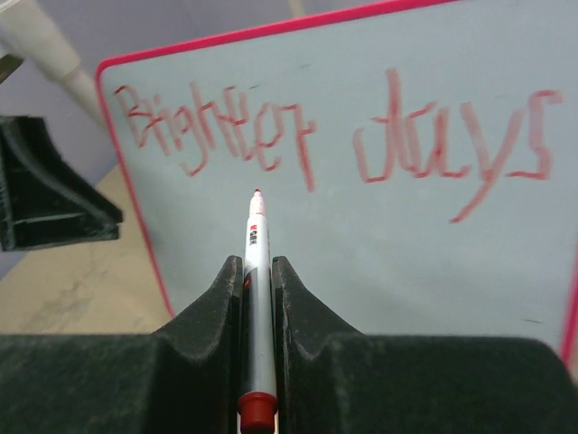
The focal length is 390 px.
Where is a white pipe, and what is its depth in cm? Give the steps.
Position in the image: (49, 54)
Endpoints: (39, 69), (69, 43)
Size in pixels = sqrt((69 - 39)^2 + (69 - 43)^2) = 40 px
Real size ≈ 3.3 cm
Depth = focal length * real size / size in pixels = 390 * 3.3 / 40 = 32.2 cm
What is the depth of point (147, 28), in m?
0.788
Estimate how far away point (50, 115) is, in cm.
68.4
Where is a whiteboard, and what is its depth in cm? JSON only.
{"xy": [414, 117], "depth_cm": 20.8}
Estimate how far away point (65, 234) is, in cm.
32.6
